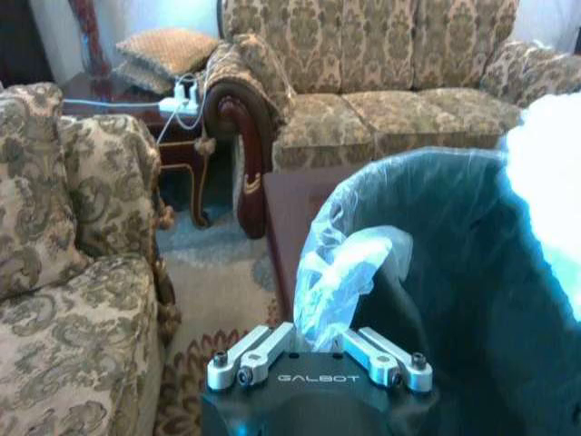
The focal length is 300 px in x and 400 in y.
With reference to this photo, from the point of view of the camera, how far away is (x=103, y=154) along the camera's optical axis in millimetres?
835

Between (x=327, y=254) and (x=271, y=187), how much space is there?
2.771 feet

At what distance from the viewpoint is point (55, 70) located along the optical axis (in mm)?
1900

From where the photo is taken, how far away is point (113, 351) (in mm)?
636

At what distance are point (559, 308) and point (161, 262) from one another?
3.606ft

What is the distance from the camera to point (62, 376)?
1.918ft

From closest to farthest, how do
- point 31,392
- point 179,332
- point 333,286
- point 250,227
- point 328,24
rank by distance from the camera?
point 333,286, point 31,392, point 179,332, point 250,227, point 328,24

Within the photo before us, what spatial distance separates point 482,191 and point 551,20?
3.212m

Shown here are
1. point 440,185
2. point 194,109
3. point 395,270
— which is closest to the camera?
point 395,270

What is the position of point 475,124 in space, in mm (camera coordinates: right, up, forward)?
(1005, 394, 1623)

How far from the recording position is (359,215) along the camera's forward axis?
0.204 metres

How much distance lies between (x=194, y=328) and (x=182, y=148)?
0.641 m

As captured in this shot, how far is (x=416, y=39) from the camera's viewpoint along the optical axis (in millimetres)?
1972

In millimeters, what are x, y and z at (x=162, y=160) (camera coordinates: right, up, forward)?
(-653, 218, 1439)

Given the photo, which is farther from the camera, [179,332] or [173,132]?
[173,132]

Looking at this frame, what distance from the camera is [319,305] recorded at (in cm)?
15.3

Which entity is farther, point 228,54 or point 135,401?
point 228,54

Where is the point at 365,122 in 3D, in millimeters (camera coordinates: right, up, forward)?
(388, 401, 1610)

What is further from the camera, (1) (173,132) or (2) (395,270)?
(1) (173,132)

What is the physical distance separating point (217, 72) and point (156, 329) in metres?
0.864

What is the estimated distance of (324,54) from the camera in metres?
1.866

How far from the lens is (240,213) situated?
1534mm

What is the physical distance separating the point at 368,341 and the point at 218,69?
139.1cm
